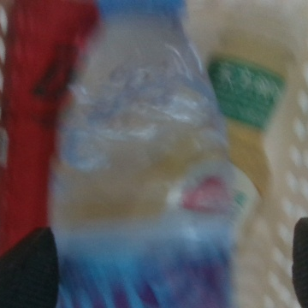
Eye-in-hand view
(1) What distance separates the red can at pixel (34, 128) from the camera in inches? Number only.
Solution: 8.6
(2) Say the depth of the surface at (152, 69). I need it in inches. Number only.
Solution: 7.9
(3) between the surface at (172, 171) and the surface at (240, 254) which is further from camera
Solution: surface at (240, 254)
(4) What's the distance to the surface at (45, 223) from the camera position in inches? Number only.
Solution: 8.8
